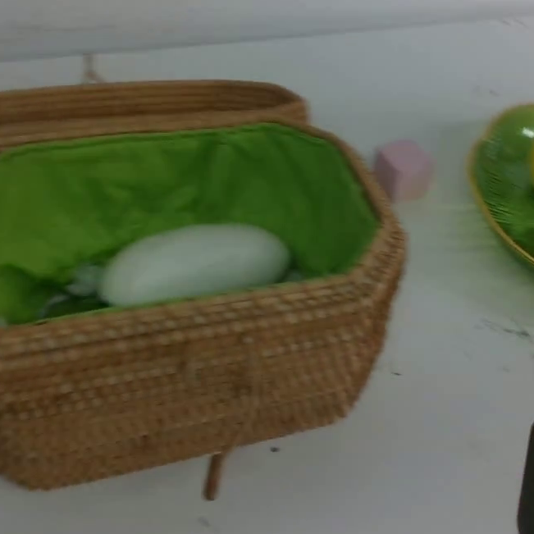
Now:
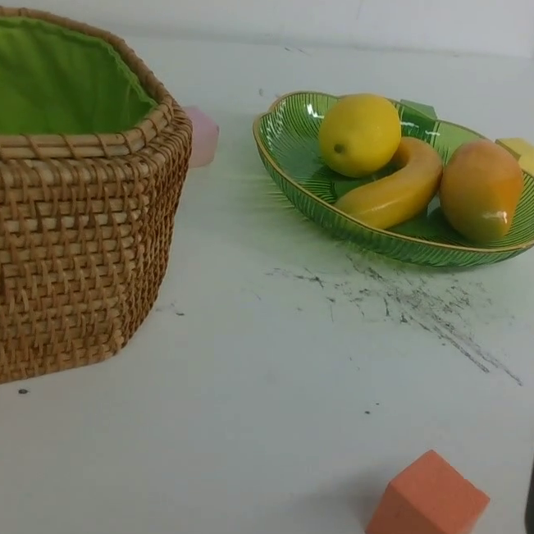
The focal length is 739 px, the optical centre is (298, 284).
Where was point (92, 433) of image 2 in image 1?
[326, 491]
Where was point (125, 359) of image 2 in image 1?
[351, 421]
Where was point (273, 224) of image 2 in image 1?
[485, 265]
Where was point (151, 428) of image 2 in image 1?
[372, 488]
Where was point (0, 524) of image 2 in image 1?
out of view
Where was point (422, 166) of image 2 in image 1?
out of view
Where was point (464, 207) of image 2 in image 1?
out of view
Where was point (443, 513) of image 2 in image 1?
out of view
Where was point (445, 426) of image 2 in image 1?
out of view
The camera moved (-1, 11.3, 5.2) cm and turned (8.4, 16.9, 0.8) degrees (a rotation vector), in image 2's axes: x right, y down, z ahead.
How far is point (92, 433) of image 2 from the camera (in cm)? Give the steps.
Match in image 1: (326, 491)
Lens distortion: small
Corrected for the turn = (326, 491) rotated by (-8.4, -16.9, -0.8) degrees = (103, 625)
Parallax in y = 625 − 433 = 192 px
Pixels from centre = 625 − 284 = 341 px
Depth = (focal length × move down − pixels from centre × move ahead) ÷ parallax = (739 × 11.3 − 341 × 5.2) ÷ 192 = (8350.7 − 1773.2) ÷ 192 = 6577.5 ÷ 192 = 34.3 cm
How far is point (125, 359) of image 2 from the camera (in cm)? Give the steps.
Match in image 1: (351, 421)
Lens distortion: small
Corrected for the turn = (351, 421) rotated by (-8.4, -16.9, -0.8) degrees = (130, 543)
Parallax in y = 543 − 359 = 184 px
Pixels from centre = 543 − 284 = 259 px
Depth = (focal length × move down − pixels from centre × move ahead) ÷ parallax = (739 × 11.3 − 259 × 5.2) ÷ 184 = (8350.7 − 1346.8) ÷ 184 = 7003.9 ÷ 184 = 38.1 cm
